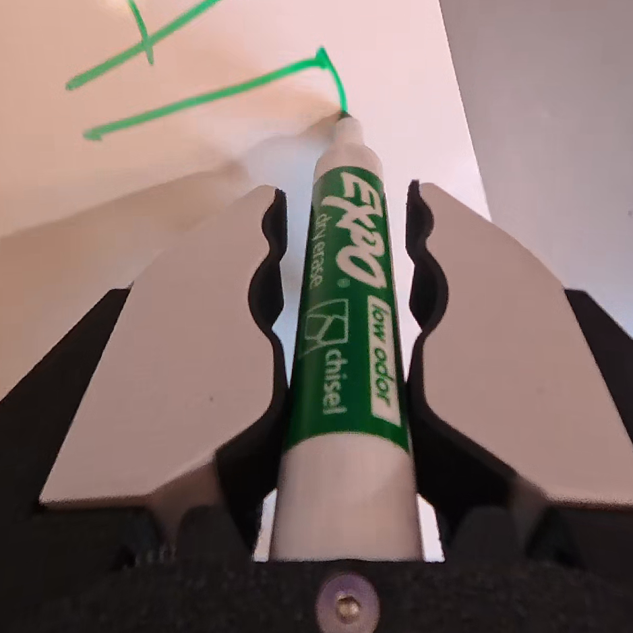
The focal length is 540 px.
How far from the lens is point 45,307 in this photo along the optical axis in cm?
15.6

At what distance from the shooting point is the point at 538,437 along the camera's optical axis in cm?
7.1

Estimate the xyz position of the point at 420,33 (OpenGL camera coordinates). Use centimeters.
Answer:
(3.0, 8.2, -14.2)

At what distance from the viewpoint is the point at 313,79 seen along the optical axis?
14.3cm

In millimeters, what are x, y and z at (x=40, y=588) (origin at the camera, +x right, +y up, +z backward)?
(-27, -26, -62)

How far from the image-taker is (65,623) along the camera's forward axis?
55 millimetres

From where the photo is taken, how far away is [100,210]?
0.488 ft

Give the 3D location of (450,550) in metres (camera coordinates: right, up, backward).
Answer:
(0.015, -0.024, -0.062)

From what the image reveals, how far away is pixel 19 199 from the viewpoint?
146mm

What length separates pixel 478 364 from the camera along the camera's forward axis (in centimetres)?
8.0

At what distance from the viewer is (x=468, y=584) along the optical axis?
5.5 centimetres

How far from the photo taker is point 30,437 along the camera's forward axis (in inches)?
2.95
